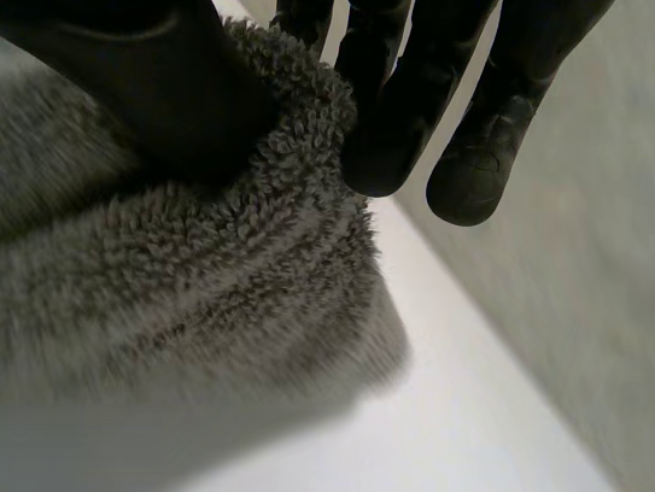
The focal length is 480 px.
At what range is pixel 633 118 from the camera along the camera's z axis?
538 millimetres

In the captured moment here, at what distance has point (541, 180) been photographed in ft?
1.927

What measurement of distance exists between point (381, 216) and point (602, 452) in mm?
385

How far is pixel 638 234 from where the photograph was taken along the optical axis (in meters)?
0.546

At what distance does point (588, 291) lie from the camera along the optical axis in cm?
57.5

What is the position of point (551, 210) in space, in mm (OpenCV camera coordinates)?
(273, -44, 585)

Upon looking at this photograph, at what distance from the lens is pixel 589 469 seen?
0.560 metres

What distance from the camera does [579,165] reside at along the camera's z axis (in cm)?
56.7

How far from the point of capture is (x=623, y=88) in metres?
0.540

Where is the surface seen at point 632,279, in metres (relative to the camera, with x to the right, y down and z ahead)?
(0.349, 0.038, 0.553)

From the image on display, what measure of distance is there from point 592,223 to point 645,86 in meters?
0.162

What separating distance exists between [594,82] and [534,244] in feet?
0.658

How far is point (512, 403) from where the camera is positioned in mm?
533

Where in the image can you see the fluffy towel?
[173, 291]

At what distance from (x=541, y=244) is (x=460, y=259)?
0.330ft
